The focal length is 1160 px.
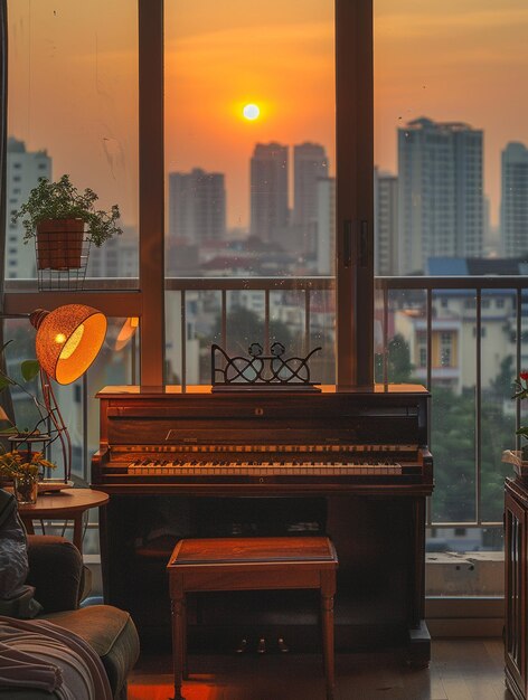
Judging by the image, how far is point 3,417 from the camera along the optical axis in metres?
3.91

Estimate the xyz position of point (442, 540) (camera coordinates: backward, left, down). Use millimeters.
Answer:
(-4703, -724, 774)

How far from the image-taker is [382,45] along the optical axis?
4547 mm

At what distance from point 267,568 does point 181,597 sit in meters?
0.29

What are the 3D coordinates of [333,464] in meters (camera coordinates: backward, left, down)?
(-4.00, -0.24, 0.40)

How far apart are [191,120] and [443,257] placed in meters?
1.14

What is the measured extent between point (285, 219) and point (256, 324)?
17.2 inches

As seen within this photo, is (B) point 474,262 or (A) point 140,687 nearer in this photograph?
(A) point 140,687

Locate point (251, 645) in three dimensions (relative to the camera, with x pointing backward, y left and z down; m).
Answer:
(-4.14, 0.05, 1.06)

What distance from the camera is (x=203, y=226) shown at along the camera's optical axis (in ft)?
15.2

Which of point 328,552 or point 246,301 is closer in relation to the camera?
point 328,552

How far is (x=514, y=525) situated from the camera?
3740 millimetres

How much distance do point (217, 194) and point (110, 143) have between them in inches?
18.4

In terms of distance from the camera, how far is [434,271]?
4.63 metres

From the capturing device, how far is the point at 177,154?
461cm

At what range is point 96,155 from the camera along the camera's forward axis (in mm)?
4594

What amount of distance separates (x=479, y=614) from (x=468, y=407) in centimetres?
82

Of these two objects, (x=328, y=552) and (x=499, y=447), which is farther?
(x=499, y=447)

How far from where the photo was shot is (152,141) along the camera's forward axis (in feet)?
14.9

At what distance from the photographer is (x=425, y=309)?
15.3ft

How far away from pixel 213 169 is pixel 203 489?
1.36m
